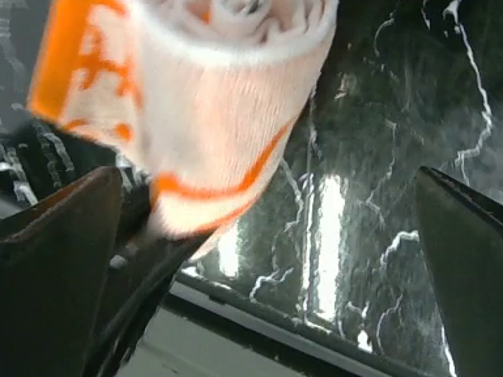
Is the towel @ (x=157, y=68) on the left or right of the gripper as seen in the photo?
(A) left
(B) right
-> A
Report the depth value at the towel @ (x=157, y=68).
(A) 29.6 centimeters
(B) 14.6 centimeters
-> B
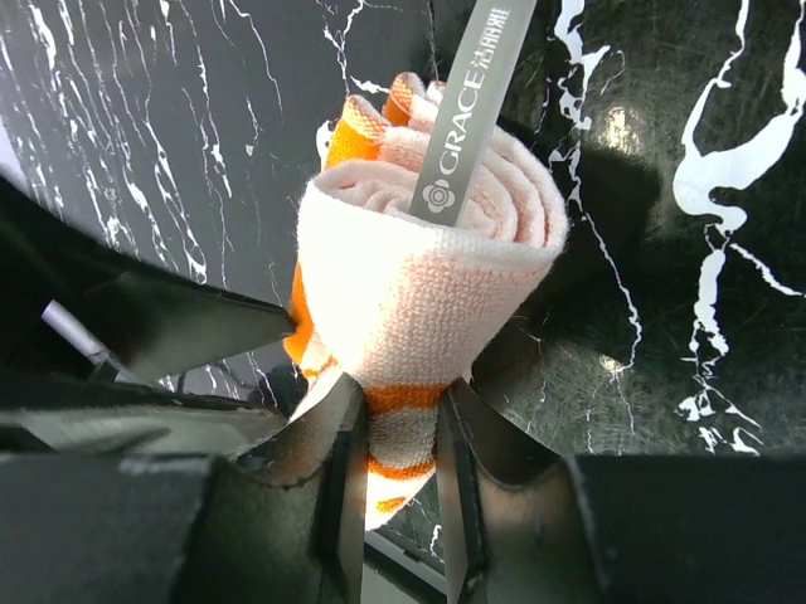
Is the grey label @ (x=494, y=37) on the left or right of the gripper as seen in the photo?
(A) left
(B) right
-> B
Report the depth value at the grey label.
(A) 23.5 centimeters
(B) 11.9 centimeters
-> B
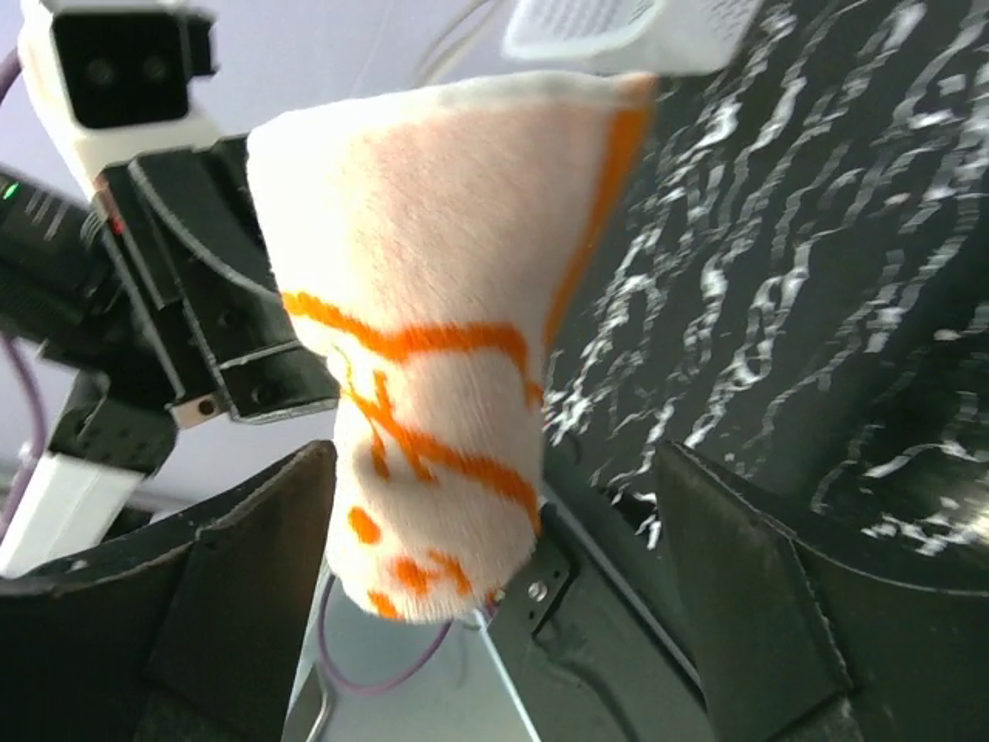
Is the white perforated basket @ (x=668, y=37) on the left or right of the gripper as seen in the photo?
(A) right
(B) left
-> A
Report the depth value at the towel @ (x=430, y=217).
(A) 7.2 centimeters
(B) 11.6 centimeters
-> B
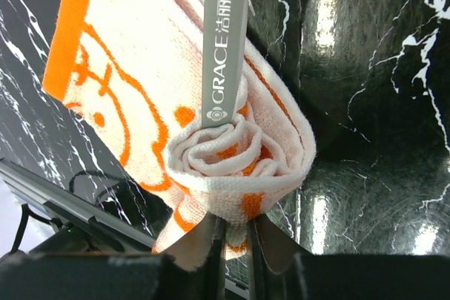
Is the towel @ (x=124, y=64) on the left or right of the gripper as seen in the photo?
(A) right
(B) left
-> B
Report the depth value at the towel.
(A) 147.0 centimeters
(B) 32.6 centimeters
(C) 15.3 centimeters
(D) 69.2 centimeters
-> C
